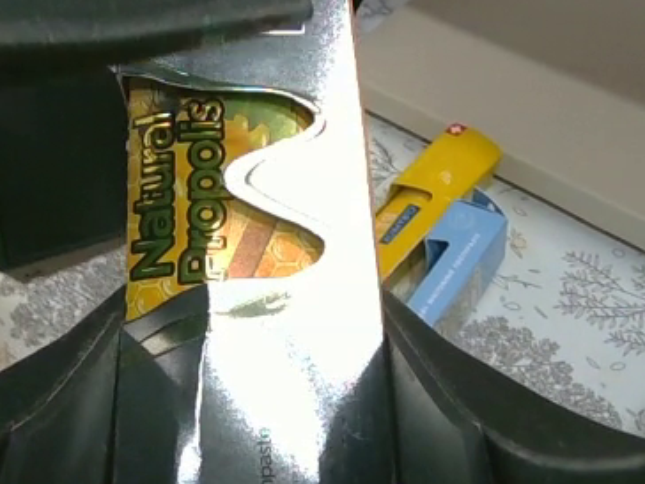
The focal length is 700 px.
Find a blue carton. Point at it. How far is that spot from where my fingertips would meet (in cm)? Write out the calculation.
Where the fingertips would meet: pixel (256, 303), depth ≈ 14.9 cm
Blue carton: pixel (465, 245), depth ≈ 36.1 cm
Forward = object depth - fingertip depth = 36.1 - 14.9 = 21.2 cm
Right of the fingertips ≈ 10.6 cm
Down from the fingertips ≈ -0.3 cm
Total distance = √(forward² + right² + down²) = √(21.2² + 10.6² + (-0.3)²) = 23.7 cm
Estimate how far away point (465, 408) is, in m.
0.08
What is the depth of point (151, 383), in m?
0.09
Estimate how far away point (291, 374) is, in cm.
11.2
